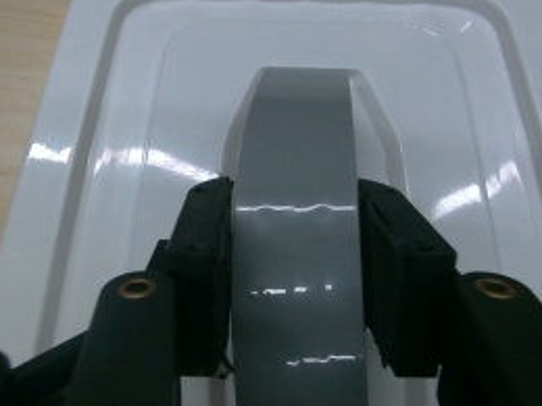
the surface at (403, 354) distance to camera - 8.0 cm.
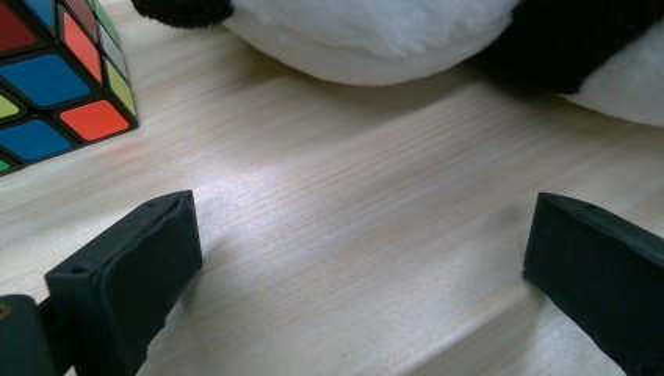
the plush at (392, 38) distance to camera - 7.4 cm.
